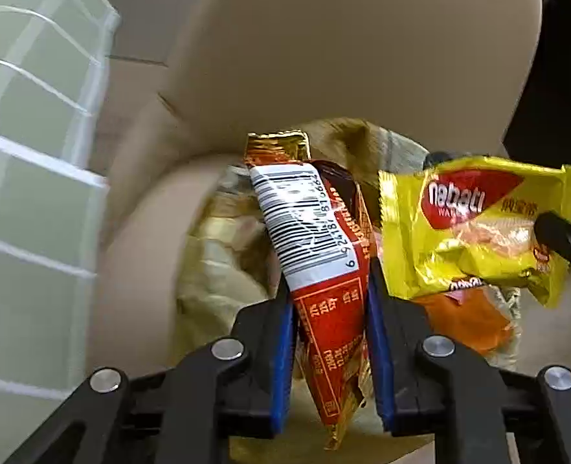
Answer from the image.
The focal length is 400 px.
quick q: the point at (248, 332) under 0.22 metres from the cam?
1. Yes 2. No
1
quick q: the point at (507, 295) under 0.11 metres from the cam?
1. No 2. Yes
1
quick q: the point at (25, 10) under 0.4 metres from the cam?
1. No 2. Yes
2
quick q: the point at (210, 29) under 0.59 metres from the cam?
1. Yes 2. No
1
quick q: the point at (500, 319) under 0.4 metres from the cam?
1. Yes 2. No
1
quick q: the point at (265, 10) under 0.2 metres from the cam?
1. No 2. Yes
1
